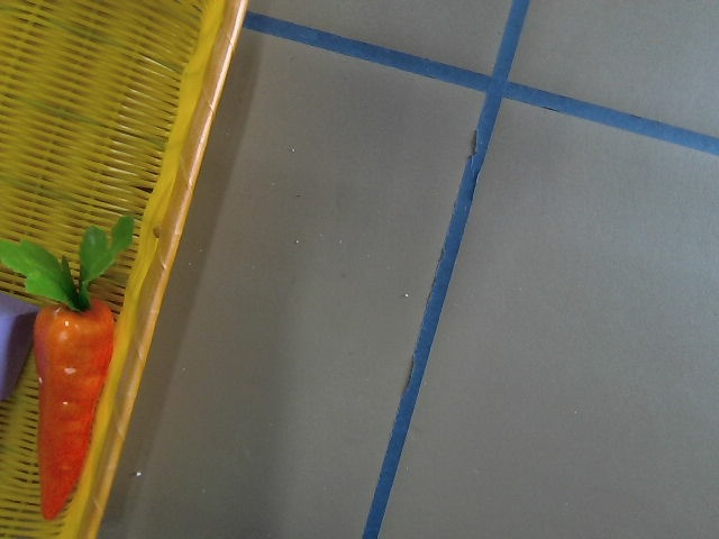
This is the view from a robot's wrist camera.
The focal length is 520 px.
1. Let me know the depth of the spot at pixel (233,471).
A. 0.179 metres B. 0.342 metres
B
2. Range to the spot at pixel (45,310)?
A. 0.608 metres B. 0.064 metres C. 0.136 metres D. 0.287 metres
D
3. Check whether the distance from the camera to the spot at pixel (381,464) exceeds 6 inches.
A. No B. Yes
B
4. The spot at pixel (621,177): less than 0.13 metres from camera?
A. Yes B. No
B
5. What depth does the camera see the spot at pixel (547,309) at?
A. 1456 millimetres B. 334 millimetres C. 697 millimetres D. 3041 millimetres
B
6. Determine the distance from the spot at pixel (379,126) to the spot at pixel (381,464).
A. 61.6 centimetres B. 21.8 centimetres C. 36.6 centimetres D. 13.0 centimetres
B
